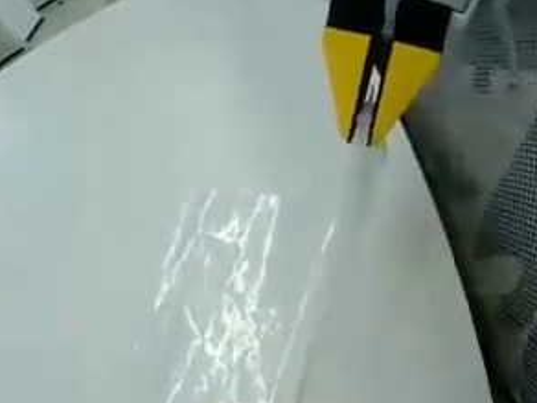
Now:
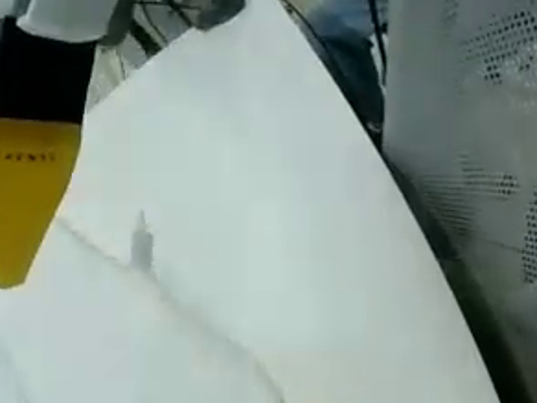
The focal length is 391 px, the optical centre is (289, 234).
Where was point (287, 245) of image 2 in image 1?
[287, 149]
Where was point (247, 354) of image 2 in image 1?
[230, 236]
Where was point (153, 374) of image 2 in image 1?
[124, 248]
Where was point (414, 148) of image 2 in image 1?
[421, 93]
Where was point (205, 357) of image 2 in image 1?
[184, 236]
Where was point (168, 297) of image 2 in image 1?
[154, 178]
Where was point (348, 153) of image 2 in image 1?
hidden
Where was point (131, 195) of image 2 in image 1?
[130, 88]
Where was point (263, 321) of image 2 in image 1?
[252, 209]
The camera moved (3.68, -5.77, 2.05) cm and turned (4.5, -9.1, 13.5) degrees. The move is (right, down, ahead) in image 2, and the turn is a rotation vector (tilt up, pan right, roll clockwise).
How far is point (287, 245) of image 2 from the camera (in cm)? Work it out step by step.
Same point in image 1: (287, 149)
Lens distortion: small
With the camera's turn undone = (287, 149) rotated by (-4.5, 9.1, -13.5) degrees = (332, 175)
Disparity in y = 175 − 245 = -70 px
Pixels from centre = 175 − 234 = -59 px
Depth = (focal length × move down − pixels from centre × move ahead) / disparity = (391 × (-5.77) − (-59) × 2.05) / (-70) = (-2256.07 − (-120.95)) / (-70) = -2135.12 / (-70) = 30.5 cm
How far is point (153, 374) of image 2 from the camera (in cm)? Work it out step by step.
Same point in image 1: (124, 248)
Lens distortion: too large to triangulate
Estimated depth ≈ 30.9 cm
